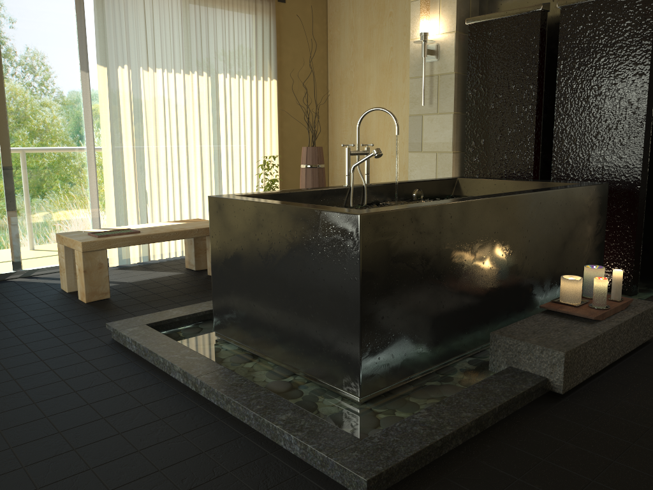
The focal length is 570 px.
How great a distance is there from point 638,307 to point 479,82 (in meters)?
2.21

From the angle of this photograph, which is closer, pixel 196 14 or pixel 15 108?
pixel 15 108

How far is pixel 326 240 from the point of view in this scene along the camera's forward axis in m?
2.18

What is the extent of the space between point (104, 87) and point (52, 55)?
438mm

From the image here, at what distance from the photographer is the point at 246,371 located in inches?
98.3

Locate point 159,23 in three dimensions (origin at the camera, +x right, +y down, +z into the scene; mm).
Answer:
(-1387, -1760, 4687)

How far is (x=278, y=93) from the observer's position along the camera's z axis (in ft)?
18.4

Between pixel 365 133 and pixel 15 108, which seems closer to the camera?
pixel 15 108

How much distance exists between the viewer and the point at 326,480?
170 cm

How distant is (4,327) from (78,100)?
6.90ft

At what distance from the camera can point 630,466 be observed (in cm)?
176

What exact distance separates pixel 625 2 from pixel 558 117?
30.8 inches

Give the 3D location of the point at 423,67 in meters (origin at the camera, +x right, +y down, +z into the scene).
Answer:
(0.77, -1.35, 4.53)

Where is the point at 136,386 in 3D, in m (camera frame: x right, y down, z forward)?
(-0.80, 0.63, 2.38)

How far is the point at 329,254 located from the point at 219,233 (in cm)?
81

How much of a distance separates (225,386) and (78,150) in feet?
10.3

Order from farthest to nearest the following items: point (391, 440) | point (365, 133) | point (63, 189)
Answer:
point (365, 133) → point (63, 189) → point (391, 440)

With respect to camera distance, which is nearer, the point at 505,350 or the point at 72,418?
the point at 72,418

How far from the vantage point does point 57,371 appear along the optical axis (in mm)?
2542

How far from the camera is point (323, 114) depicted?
603 cm

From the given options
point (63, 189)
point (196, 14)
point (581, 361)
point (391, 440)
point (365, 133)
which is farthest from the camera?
point (365, 133)

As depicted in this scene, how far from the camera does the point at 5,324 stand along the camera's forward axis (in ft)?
10.6

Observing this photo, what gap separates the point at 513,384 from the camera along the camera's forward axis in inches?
85.5
